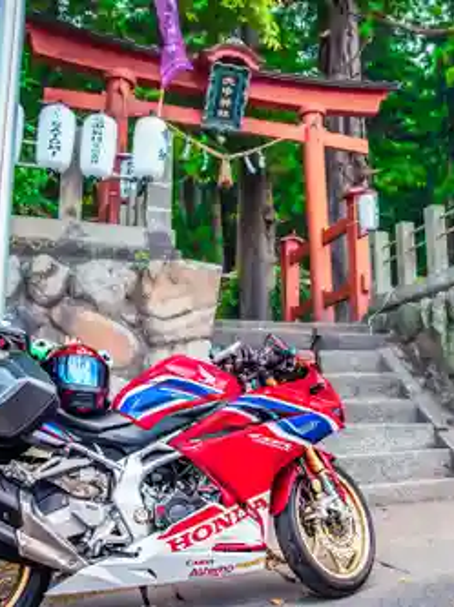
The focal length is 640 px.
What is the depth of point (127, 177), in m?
5.74
